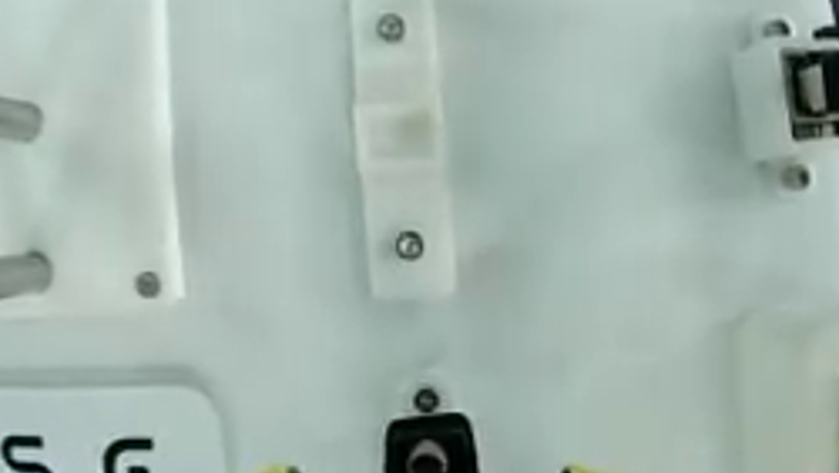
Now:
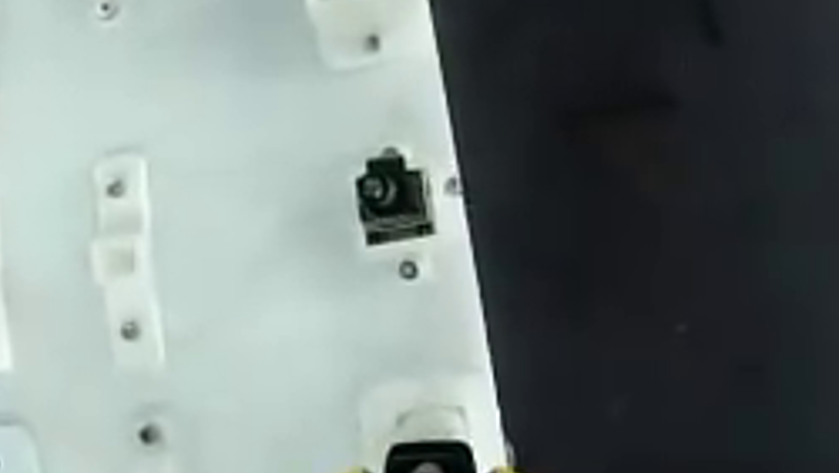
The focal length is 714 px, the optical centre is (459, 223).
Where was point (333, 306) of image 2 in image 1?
[696, 220]
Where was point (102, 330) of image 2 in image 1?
[353, 243]
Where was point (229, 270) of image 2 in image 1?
[561, 162]
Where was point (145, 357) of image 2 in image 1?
[426, 284]
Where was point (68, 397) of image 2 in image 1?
[282, 343]
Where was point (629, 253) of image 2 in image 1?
out of view
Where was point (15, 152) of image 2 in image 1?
out of view
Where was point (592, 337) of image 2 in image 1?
out of view
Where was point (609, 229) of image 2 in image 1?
out of view
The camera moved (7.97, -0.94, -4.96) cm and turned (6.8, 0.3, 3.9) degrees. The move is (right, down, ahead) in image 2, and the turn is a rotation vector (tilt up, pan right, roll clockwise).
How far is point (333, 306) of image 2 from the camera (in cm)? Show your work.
Same point in image 1: (696, 220)
Lens distortion: too large to triangulate
Depth by eye ≈ 18.3 cm
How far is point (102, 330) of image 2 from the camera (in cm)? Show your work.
Same point in image 1: (353, 243)
Lens distortion: too large to triangulate
Depth by eye ≈ 18.0 cm
